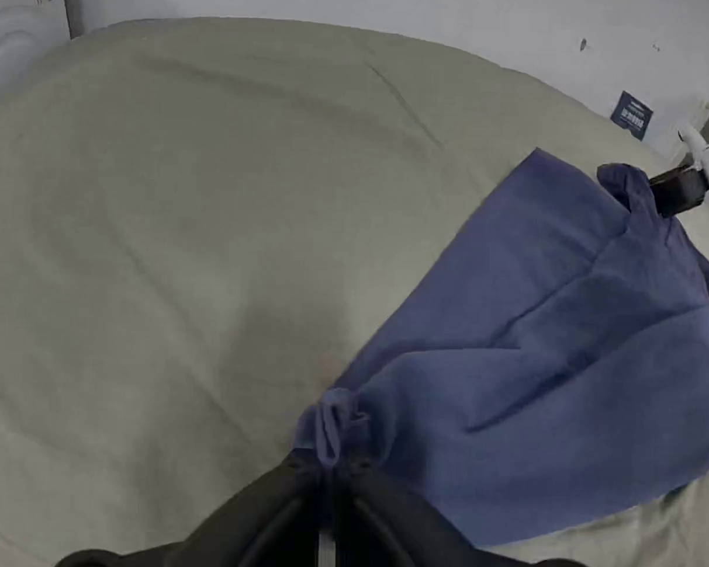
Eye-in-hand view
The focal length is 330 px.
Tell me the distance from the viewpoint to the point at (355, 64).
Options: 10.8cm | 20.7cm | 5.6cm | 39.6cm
39.6cm
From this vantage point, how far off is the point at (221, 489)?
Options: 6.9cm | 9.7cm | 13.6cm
9.7cm
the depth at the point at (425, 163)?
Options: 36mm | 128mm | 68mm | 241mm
241mm
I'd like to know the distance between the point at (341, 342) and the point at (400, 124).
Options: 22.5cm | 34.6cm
22.5cm
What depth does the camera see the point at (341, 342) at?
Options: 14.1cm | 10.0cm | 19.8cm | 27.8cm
14.1cm
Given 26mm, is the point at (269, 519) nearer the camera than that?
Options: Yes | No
No
